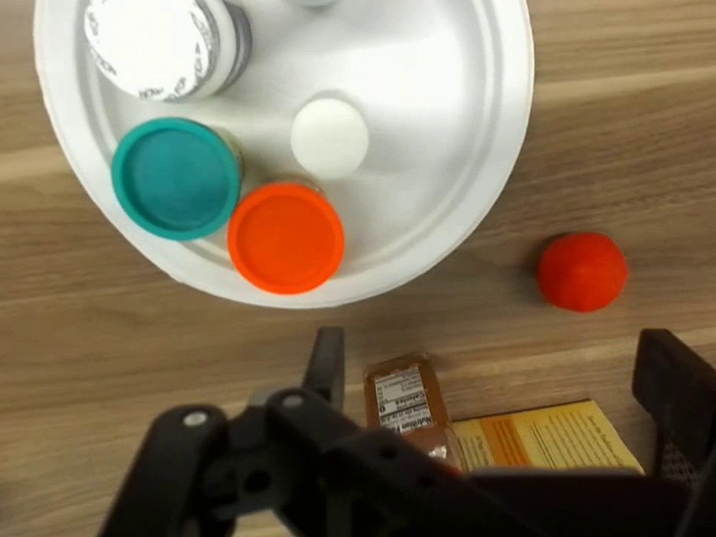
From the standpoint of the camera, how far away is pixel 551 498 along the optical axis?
88 millimetres

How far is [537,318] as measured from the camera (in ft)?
1.062

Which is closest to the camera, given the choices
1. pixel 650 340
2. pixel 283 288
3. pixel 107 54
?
pixel 650 340

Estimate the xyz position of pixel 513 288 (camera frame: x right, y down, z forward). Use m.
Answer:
(0.091, 0.012, 0.315)

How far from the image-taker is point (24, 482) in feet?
1.160

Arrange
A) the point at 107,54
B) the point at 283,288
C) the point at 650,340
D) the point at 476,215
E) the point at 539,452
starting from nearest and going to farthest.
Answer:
the point at 650,340
the point at 107,54
the point at 283,288
the point at 476,215
the point at 539,452

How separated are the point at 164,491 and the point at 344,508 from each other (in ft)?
0.098

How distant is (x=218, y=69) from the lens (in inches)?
7.71

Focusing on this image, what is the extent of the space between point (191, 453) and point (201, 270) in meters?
0.193

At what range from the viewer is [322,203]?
23.7 cm

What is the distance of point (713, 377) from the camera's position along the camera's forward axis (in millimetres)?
123

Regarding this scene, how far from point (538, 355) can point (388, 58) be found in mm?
196

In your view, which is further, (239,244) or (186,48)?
(239,244)

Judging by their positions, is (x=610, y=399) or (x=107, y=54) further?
(x=610, y=399)

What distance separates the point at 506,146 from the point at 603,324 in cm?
13.8

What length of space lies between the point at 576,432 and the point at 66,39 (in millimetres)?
331

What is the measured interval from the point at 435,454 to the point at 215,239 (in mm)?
153

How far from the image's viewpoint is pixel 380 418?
0.284m

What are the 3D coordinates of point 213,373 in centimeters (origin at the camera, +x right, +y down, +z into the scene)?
(-8.5, 6.2, 32.9)

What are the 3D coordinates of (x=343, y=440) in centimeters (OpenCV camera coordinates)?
(-0.2, 3.0, 9.5)

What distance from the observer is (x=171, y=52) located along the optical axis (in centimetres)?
18.1

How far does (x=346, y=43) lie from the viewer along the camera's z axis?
260 mm

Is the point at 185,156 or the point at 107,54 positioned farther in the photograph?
the point at 185,156
